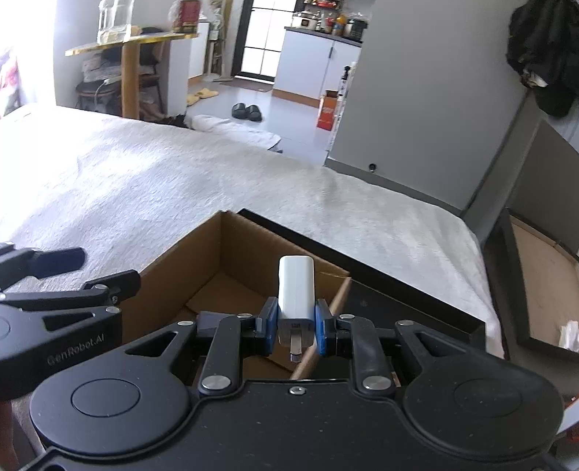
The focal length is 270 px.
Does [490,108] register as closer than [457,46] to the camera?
No

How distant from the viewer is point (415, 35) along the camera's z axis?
0.90m

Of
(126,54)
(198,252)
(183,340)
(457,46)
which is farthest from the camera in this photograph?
(457,46)

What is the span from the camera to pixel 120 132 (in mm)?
562

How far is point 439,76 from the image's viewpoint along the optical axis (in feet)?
3.24

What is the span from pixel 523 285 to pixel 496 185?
103.9 cm

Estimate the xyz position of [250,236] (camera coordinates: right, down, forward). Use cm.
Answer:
(-3.8, 0.1, 26.5)

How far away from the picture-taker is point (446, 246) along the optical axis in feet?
1.46

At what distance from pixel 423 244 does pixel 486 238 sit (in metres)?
0.28

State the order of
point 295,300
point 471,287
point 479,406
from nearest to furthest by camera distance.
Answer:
point 479,406 < point 295,300 < point 471,287

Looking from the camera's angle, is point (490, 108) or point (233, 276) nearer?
point (233, 276)

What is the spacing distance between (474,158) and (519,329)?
1167mm

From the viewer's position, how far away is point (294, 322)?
0.12m

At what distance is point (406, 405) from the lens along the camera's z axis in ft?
0.15

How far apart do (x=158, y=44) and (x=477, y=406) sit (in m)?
1.63

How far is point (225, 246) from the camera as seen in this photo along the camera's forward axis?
288 millimetres

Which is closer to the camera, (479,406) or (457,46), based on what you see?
(479,406)

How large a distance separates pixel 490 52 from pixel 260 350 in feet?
4.85

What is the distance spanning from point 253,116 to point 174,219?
161.4 cm

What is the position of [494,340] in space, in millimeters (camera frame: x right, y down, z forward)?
(303, 155, 299)

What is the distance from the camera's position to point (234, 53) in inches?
96.54

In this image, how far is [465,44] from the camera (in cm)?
82.6

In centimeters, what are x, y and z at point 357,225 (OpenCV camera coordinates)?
(11.6, -1.7, 45.5)
